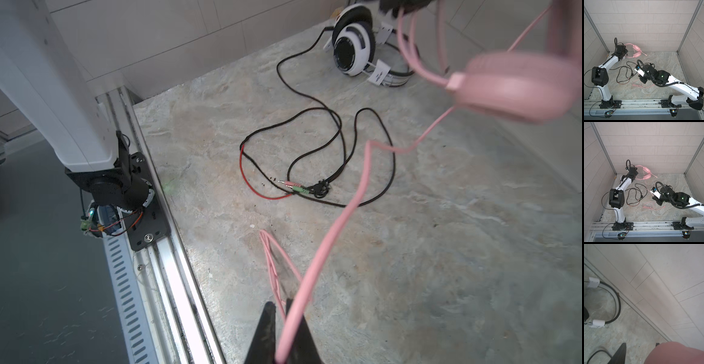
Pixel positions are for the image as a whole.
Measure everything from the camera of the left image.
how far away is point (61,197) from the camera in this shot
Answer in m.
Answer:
About 0.425m.
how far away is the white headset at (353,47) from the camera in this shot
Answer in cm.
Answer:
About 45.8cm.
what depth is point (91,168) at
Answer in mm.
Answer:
About 280mm.
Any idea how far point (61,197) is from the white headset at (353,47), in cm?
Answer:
About 69.6cm.
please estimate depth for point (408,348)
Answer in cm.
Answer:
About 32.2cm.
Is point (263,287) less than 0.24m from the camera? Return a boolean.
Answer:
False
